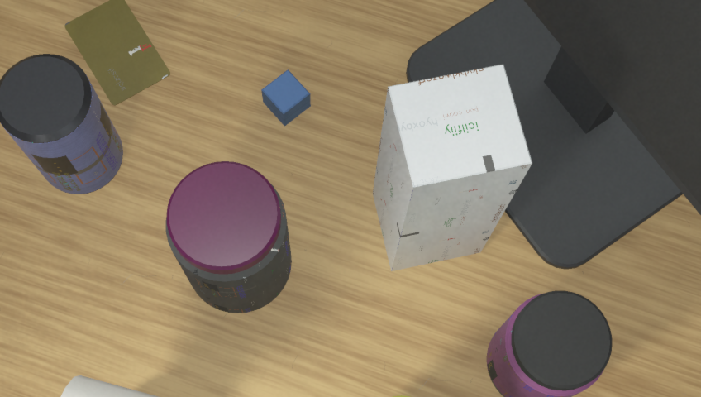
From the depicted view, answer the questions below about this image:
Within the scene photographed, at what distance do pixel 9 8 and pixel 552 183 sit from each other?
1.538 feet

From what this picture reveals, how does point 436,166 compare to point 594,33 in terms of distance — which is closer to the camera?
point 436,166

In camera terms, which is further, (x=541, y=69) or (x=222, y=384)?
(x=541, y=69)

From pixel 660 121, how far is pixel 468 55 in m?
0.199

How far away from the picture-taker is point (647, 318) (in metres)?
0.777

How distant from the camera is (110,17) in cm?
84.3

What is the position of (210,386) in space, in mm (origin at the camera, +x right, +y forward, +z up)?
(-104, 754, -140)

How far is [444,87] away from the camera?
1.981ft

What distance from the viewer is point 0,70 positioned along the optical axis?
0.827m

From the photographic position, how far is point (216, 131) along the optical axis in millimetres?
815

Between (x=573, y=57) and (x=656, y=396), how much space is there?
0.856 ft

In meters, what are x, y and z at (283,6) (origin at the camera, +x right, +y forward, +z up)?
(-0.057, 0.851, 0.161)

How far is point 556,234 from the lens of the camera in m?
0.786

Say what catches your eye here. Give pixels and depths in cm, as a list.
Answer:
- block (286,98): 79.6 cm
- can (59,123): 68.4 cm

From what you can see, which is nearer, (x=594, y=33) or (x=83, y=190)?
(x=594, y=33)

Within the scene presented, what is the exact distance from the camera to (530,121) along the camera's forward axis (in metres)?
0.814

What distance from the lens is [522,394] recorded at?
0.705m

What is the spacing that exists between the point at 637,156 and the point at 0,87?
1.586ft
